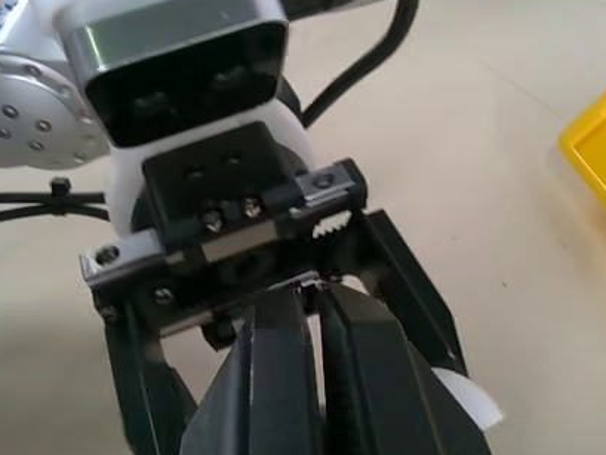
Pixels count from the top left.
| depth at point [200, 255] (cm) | 13.7 |
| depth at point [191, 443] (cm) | 6.6 |
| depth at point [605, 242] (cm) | 31.0 |
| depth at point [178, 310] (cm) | 14.5 |
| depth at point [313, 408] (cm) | 6.3 |
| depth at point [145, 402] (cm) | 12.4 |
